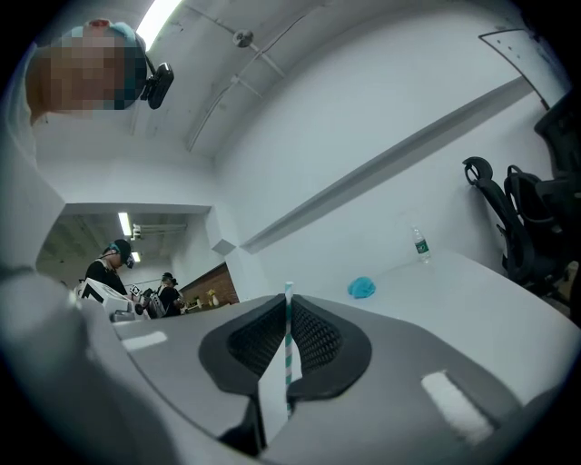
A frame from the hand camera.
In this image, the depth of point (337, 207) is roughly 1.14 m.
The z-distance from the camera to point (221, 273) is 2.40 m.
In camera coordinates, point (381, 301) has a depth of 0.51 m.
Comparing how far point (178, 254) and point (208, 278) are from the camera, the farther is point (178, 254).
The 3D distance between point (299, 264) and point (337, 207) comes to 0.68 m.
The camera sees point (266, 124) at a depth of 1.36 m.
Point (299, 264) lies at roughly 1.39 m from the camera.
